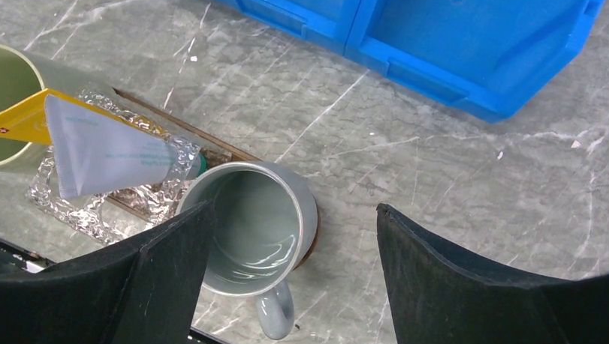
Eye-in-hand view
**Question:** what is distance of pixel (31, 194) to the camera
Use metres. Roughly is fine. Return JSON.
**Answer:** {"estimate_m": 0.24}

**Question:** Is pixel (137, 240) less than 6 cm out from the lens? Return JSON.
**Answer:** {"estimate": false}

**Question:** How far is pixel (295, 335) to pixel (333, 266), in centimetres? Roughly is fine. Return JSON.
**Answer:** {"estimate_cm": 8}

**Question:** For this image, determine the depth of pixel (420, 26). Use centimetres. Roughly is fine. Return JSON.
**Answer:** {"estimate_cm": 33}

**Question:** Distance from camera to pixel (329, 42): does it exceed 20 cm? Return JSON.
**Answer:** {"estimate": true}

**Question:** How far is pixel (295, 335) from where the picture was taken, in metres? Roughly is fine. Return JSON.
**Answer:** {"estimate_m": 0.33}

